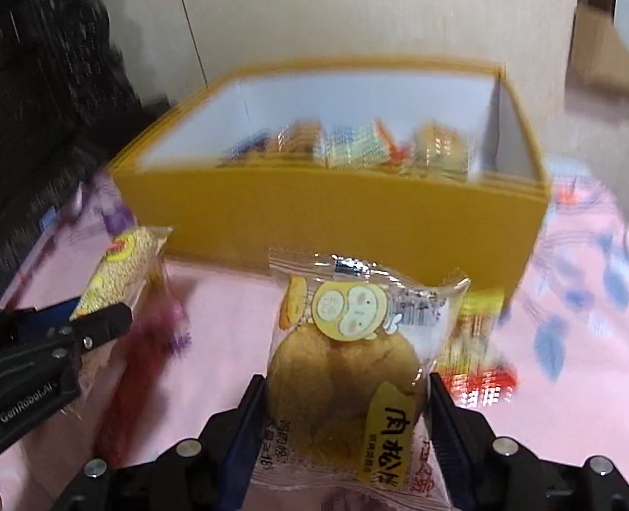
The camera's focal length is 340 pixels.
**Question:** How far back from the lens is the spot at [213, 352] (m)? A rough figure will do. Number only.
**Answer:** 0.25

**Question:** Seen from the camera, which is farther off, the spot at [201, 68] or the spot at [519, 459]?
**Answer:** spot at [201, 68]

**Question:** Estimate depth: the spot at [242, 119]. I need it in m. A rough figure will do. Number only.
**Answer:** 0.42

**Question:** What's the distance from my viewpoint to the spot at [235, 203] (m)? A rough figure will do. Number only.
**Answer:** 0.22

**Question:** is the spot at [281, 337] nearer to camera compared to the spot at [351, 497]
(Y/N)
**Answer:** Y

